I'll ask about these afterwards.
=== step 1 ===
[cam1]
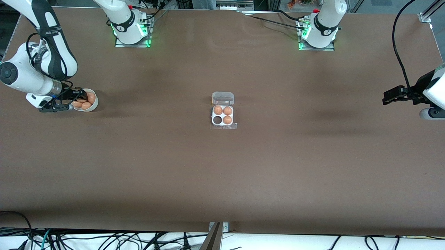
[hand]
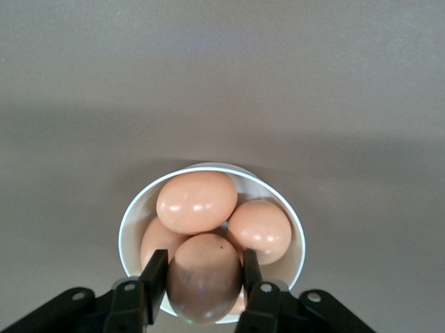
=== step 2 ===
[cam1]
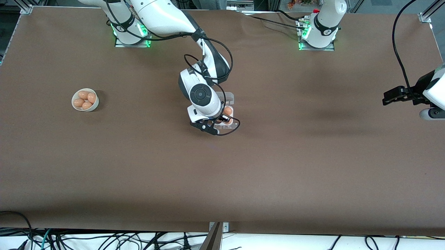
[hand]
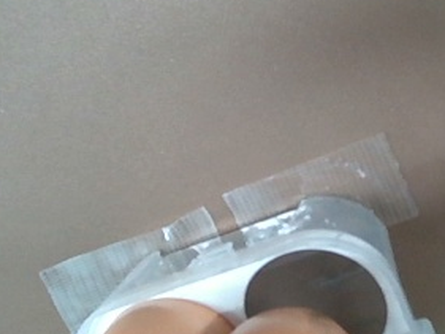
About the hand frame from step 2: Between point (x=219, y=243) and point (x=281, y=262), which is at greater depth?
point (x=219, y=243)
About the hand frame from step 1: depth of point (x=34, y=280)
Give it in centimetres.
approximately 23.5 cm
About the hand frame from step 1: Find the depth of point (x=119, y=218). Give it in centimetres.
approximately 21.3 cm
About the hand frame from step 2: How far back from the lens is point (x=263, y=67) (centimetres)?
approximately 18.8 cm
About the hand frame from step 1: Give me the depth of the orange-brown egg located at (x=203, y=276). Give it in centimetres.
approximately 13.0 cm
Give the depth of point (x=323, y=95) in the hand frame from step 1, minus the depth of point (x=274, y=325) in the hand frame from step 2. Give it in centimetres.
2.4 cm
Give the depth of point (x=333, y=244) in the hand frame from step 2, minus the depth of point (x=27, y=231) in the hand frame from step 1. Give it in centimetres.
-4.9 cm
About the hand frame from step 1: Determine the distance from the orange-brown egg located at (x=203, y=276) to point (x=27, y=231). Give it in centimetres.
approximately 17.7 cm
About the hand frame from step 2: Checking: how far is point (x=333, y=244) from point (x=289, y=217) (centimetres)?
approximately 2.7 cm
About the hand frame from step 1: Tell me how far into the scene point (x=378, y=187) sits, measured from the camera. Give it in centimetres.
approximately 19.4 cm
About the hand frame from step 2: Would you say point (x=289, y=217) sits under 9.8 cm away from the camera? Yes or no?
no
